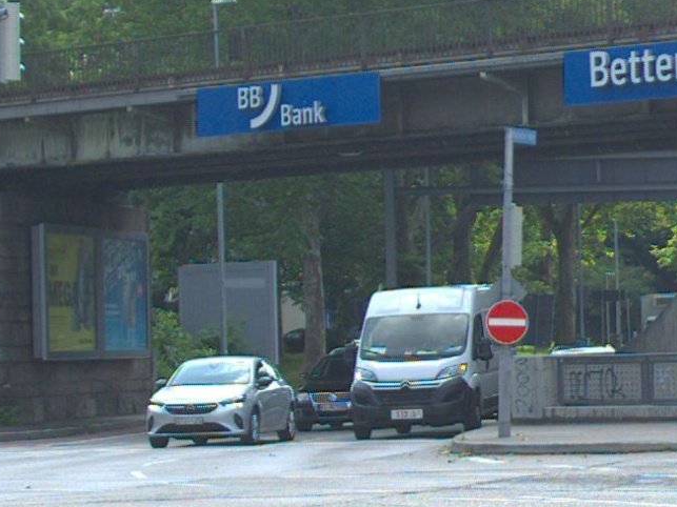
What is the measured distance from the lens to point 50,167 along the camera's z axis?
78.3 metres

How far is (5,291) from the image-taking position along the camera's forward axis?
75.3 m

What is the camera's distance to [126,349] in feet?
262

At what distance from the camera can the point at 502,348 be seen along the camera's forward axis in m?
59.4

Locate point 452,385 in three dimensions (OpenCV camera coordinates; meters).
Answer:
(1.86, 2.15, 59.06)

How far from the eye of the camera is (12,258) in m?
75.1

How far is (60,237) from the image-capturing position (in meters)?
75.2

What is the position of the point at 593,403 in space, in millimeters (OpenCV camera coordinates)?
(4047, 2374, 57352)

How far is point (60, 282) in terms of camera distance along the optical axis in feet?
247

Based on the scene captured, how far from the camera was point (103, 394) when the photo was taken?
7797 centimetres

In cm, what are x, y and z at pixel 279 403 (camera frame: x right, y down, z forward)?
(-95, 241, 5834)

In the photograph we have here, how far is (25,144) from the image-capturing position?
249 feet
